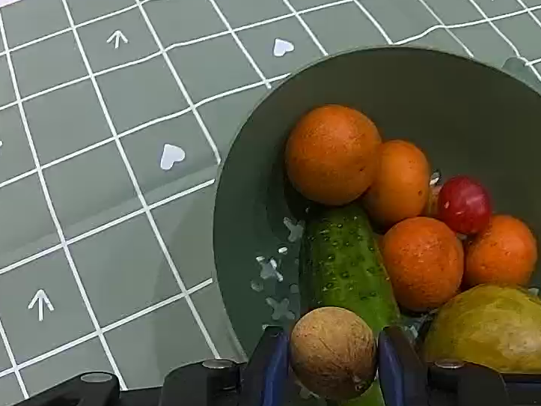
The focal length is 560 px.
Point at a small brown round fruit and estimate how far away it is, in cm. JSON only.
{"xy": [332, 353], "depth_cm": 14.5}
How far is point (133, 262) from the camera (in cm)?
26.5
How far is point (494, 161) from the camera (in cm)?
29.1
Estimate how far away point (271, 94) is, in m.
0.228
